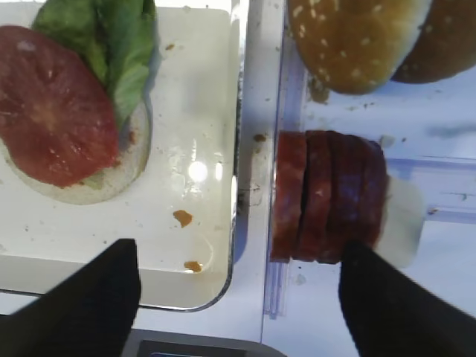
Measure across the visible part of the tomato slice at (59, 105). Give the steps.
Physical span ≈ 7.2 cm
Opposite edges: (59, 44), (59, 186)
Span in pixels = 186 − 44 = 142 px
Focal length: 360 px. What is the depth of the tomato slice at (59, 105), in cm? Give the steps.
Distance from the camera = focal length × physical span / span in pixels = 360 × 7.2 / 142 = 18.3 cm
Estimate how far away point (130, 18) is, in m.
0.181
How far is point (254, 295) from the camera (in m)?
0.235
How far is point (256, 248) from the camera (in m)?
0.227
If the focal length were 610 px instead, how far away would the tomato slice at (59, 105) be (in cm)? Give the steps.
Distance from the camera = focal length × physical span / span in pixels = 610 × 7.2 / 142 = 30.9 cm
